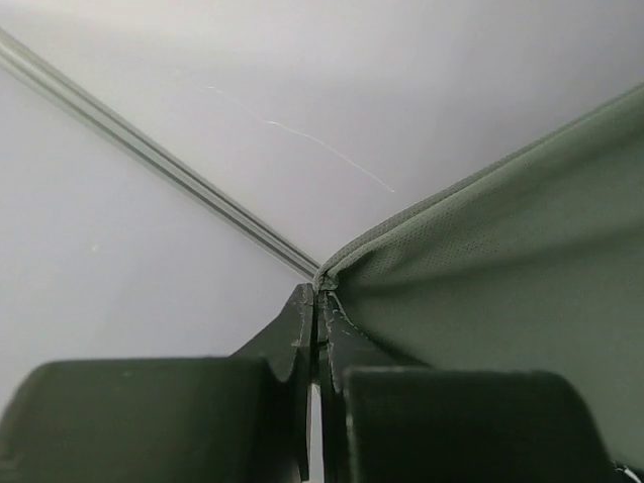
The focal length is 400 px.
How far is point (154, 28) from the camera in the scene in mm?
536

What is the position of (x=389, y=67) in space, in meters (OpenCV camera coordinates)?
(0.101, -0.259, 0.585)

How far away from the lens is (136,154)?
0.621 meters

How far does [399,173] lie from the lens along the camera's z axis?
2.301 feet

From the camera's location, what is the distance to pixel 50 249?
44.0cm

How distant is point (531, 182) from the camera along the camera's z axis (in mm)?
172

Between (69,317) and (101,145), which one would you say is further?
(101,145)

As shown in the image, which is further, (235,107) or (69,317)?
(235,107)

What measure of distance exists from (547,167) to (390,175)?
0.543m

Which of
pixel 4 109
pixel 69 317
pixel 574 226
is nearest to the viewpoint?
pixel 574 226

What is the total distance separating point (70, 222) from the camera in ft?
1.565

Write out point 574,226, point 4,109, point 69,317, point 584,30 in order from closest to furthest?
1. point 574,226
2. point 69,317
3. point 4,109
4. point 584,30

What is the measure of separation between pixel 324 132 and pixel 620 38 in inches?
18.00

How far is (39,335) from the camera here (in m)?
0.384

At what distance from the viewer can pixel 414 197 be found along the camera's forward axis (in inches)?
29.03

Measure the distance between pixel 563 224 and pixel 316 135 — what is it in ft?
1.681

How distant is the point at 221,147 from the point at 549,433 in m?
0.668

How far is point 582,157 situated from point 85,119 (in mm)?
636

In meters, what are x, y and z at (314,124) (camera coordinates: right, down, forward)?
(-0.011, -0.188, 0.635)

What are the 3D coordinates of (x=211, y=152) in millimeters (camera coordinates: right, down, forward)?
(-182, -148, 654)

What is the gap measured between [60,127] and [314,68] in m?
0.370

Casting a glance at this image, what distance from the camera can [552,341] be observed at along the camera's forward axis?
0.657 feet
